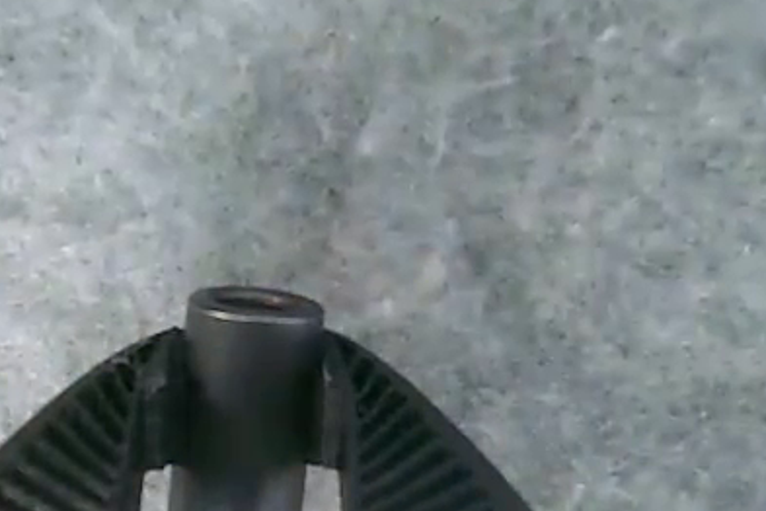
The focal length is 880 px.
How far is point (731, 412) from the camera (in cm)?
14.5
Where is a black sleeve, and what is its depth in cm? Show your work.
Pixel: (244, 432)
Edge pixels: (189, 427), (323, 439)
Size in the image = √((323 - 189)² + (439 - 427)²) = 135 px
Real size ≈ 1.8 cm
Depth = focal length × real size / size in the image = 880 × 1.8 / 135 = 11.7 cm
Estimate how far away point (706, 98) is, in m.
0.14
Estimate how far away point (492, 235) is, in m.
0.14
